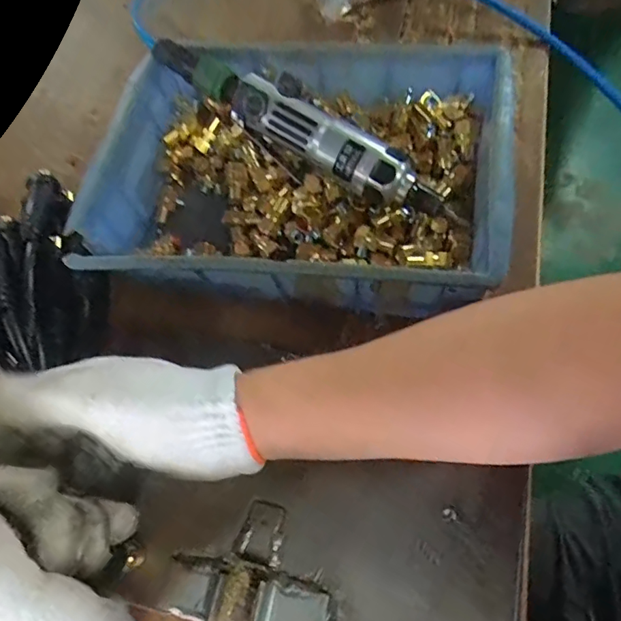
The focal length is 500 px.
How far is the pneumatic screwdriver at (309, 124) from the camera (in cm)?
38.1
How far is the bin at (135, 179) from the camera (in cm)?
38.7
